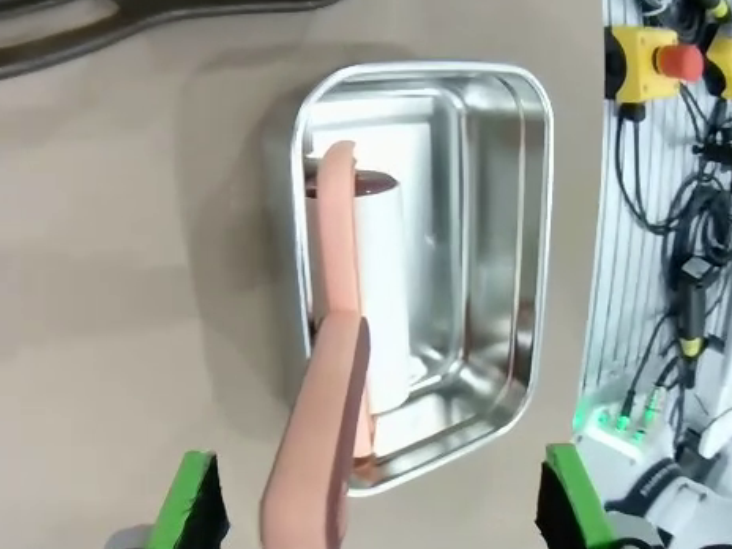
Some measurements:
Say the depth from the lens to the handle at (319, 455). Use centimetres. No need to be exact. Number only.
13
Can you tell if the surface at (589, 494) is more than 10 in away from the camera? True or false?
False
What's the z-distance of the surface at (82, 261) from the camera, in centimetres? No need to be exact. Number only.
21
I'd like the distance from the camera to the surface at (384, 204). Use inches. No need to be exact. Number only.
9
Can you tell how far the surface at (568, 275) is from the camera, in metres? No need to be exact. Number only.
0.37
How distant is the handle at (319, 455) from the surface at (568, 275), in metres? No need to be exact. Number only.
0.28
